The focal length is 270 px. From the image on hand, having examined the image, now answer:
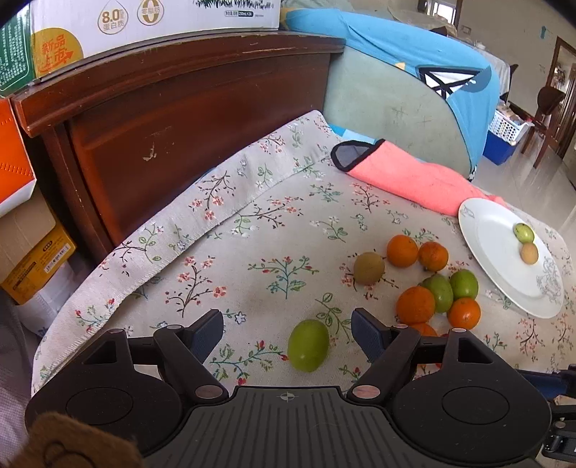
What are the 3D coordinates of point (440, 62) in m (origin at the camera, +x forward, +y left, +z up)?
(0.313, -0.252, 0.310)

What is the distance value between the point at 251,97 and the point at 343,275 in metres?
0.229

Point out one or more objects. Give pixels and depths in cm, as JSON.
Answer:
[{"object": "lone green fruit", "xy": [309, 345], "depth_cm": 16.4}]

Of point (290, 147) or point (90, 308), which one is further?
point (290, 147)

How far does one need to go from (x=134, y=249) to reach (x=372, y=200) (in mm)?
265

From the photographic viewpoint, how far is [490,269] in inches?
9.35

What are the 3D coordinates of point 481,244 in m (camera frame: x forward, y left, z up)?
(0.269, -0.237, 0.006)

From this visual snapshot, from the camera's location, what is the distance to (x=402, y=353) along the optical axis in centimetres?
7.9

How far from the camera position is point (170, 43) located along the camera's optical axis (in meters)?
0.150

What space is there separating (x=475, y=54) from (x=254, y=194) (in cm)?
43.7

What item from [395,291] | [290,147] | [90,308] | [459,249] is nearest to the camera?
[90,308]

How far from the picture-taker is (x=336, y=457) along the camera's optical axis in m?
0.040

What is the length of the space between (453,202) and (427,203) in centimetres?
4.1

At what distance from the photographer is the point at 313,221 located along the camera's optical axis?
27.5 centimetres

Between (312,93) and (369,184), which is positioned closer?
(369,184)

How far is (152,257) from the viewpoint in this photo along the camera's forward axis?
204mm

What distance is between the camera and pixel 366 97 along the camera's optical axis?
0.433 meters

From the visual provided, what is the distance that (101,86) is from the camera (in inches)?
4.88
